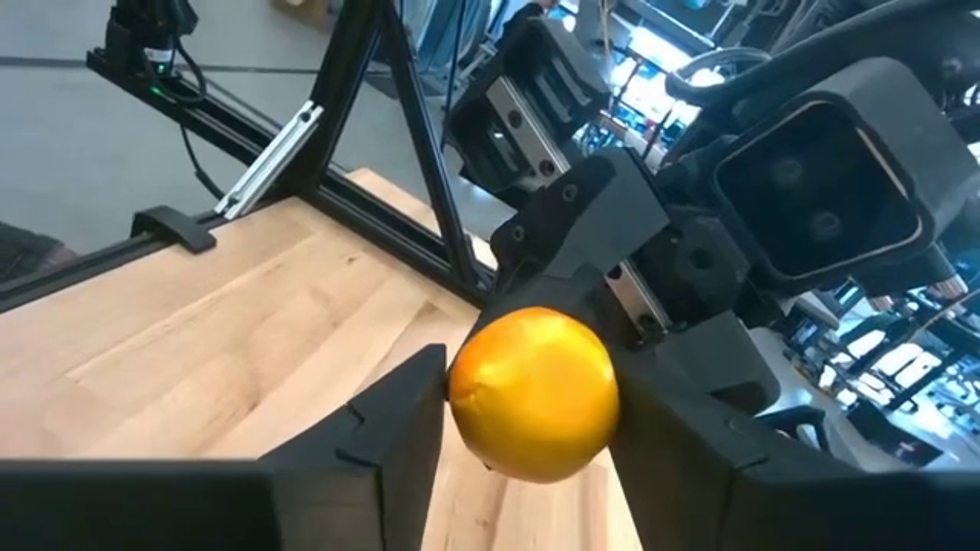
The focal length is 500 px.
check: width of the round orange fruit < 2 cm?
Answer:
Nope.
